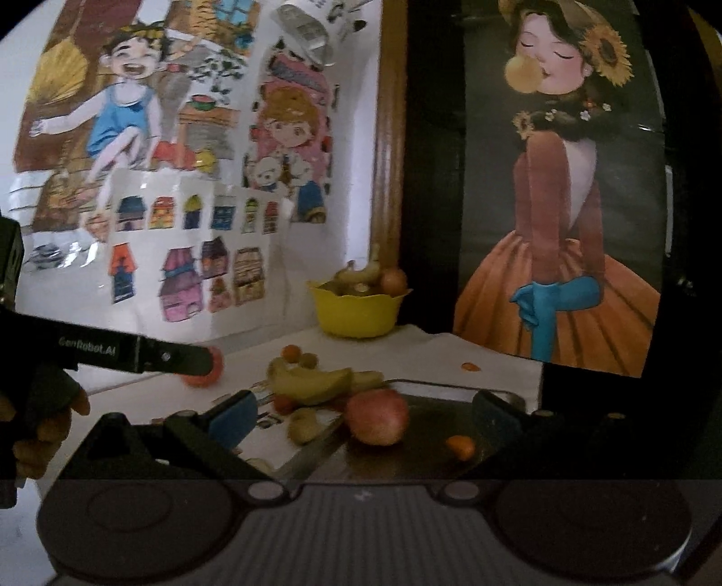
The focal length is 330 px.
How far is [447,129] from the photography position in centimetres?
84.9

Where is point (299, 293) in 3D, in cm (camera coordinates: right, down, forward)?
(-13.6, -4.2, 70.6)

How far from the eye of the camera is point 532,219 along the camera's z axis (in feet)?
2.570

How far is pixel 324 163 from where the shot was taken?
0.701 meters

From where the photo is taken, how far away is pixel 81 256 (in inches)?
12.26

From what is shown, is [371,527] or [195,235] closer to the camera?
[371,527]

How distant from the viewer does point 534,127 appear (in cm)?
72.4

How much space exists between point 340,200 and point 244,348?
0.420m

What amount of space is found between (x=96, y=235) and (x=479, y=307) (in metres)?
0.893

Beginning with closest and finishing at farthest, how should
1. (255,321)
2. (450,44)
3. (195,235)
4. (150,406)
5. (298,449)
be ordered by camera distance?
(298,449) → (150,406) → (195,235) → (255,321) → (450,44)

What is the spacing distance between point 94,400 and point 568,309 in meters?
1.011

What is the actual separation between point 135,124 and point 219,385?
0.395 metres

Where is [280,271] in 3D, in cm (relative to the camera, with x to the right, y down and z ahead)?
(-16.5, -8.2, 64.7)

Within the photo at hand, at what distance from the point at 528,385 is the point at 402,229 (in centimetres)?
47.0

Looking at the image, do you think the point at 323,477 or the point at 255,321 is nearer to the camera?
the point at 323,477

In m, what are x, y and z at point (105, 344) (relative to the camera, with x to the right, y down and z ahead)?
(-0.144, 0.017, 0.146)

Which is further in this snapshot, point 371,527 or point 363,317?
point 363,317

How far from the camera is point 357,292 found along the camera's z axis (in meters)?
0.628

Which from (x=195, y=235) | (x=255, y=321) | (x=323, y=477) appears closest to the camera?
(x=323, y=477)

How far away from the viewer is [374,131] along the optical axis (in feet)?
2.426

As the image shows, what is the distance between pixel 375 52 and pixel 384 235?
0.518 m

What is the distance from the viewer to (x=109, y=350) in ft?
0.483

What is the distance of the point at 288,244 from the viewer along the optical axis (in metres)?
0.655
